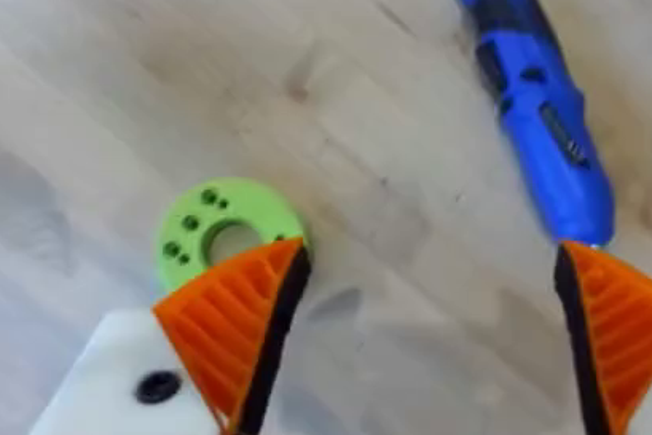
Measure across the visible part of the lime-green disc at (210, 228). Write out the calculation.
Physical size ≈ 8.0 cm
Opposite edges: (158, 247), (288, 202)
Size in the image = √((288 - 158)² + (247 - 202)²) = 138 px
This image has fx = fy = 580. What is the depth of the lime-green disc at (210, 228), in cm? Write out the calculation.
Depth = focal length × physical size / size in the image = 580 × 8.0 / 138 = 33.6 cm
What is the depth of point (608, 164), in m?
0.409
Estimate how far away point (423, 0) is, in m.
0.408
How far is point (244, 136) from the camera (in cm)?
37.8
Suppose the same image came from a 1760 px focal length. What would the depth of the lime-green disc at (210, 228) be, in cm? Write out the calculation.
Depth = focal length × physical size / size in the image = 1760 × 8.0 / 138 = 102.0 cm
